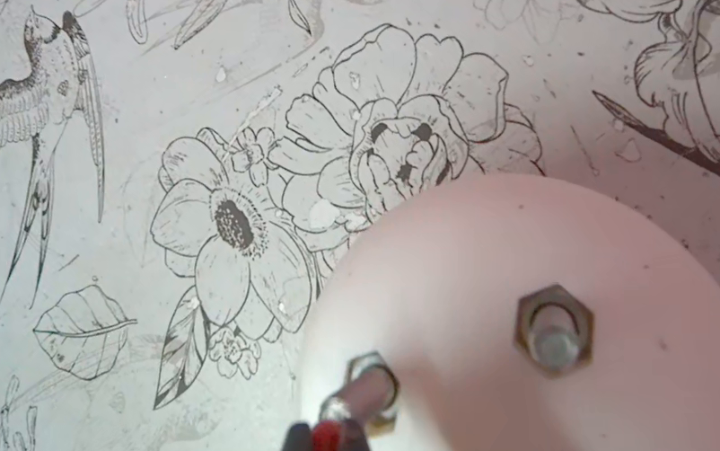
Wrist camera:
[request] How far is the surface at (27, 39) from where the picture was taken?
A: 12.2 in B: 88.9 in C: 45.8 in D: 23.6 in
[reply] A
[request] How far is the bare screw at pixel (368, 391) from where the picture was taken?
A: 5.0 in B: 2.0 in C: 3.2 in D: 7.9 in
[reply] A
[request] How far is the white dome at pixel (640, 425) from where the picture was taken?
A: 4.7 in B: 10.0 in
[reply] A
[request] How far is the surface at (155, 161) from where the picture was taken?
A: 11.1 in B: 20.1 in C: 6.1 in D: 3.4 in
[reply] A
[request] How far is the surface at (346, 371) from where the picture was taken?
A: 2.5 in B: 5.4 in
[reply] B
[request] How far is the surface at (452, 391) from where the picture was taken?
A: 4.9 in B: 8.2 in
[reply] A
